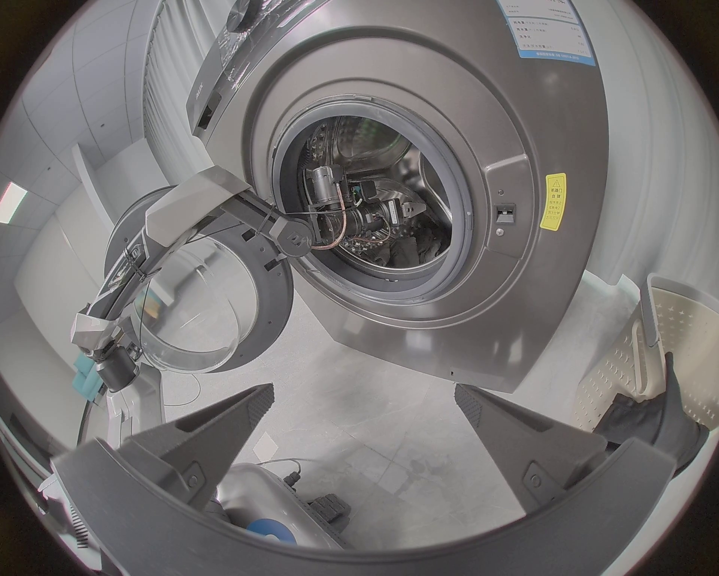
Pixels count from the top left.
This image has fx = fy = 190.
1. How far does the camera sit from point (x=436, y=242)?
The camera is 467 millimetres from point (x=436, y=242).
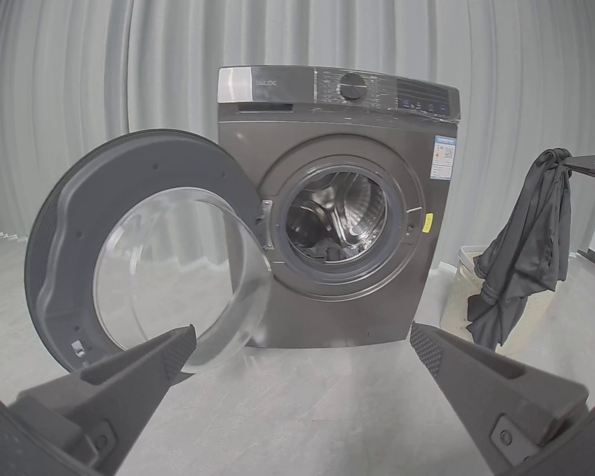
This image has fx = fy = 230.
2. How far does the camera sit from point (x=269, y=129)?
The camera is 470 millimetres from point (x=269, y=129).
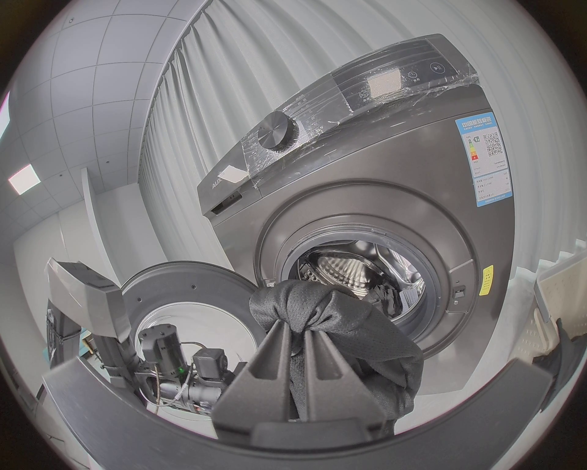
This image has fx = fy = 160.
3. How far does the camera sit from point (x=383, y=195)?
The camera is 194 millimetres from point (x=383, y=195).
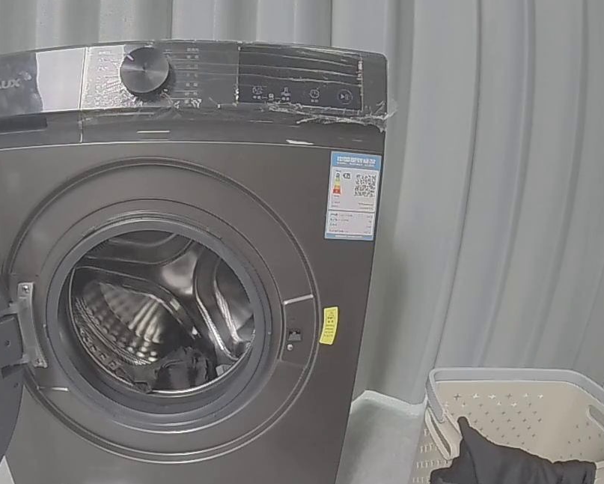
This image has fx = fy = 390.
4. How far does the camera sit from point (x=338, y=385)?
The camera is 563 millimetres from point (x=338, y=385).
